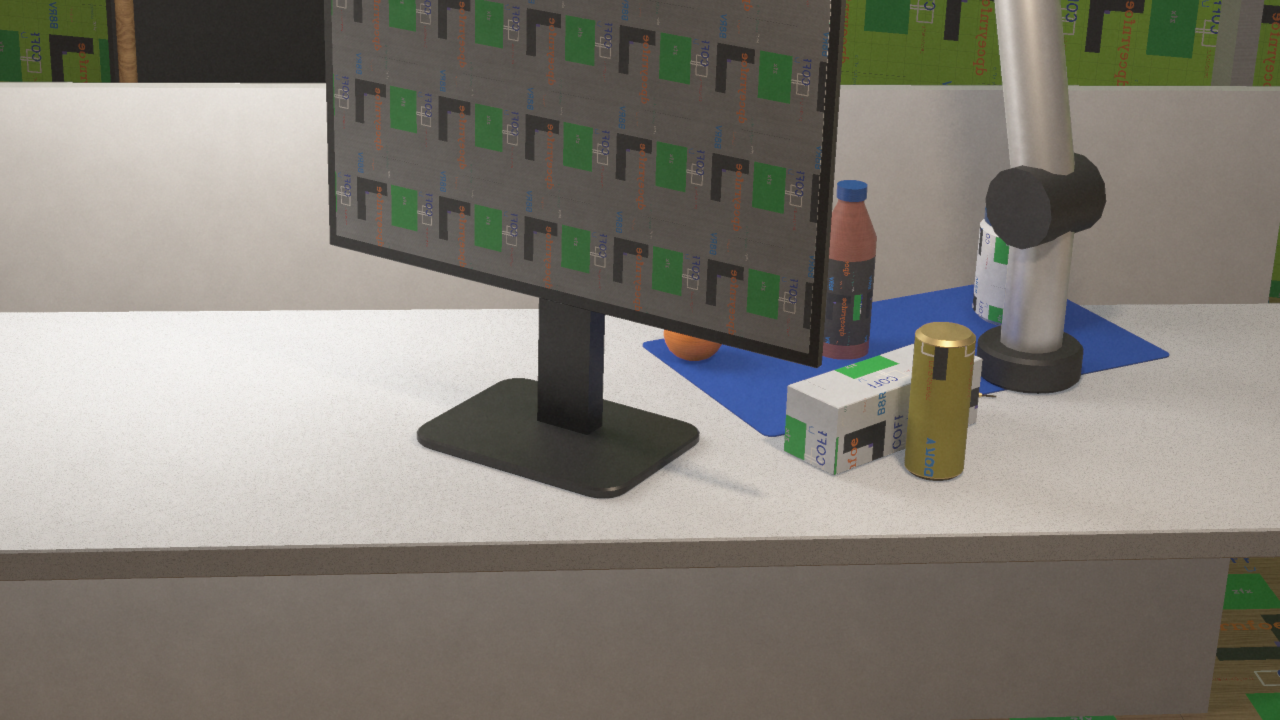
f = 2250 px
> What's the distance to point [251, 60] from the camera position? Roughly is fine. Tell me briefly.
3.5 meters or so.
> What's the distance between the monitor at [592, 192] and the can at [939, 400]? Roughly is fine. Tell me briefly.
Roughly 0.4 meters.
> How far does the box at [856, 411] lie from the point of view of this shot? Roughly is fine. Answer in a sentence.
Its depth is about 2.0 meters.
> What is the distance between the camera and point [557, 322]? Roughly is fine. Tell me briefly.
2.0 meters.
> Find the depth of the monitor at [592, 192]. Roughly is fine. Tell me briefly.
Roughly 1.9 meters.
